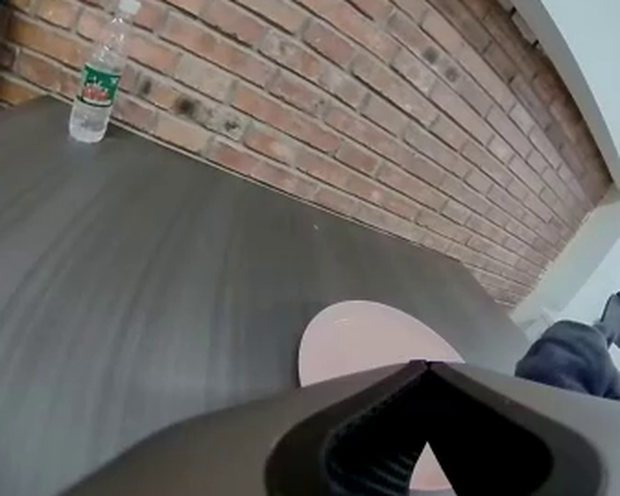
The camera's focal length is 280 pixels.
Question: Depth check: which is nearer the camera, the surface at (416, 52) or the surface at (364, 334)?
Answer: The surface at (364, 334) is the nearer one.

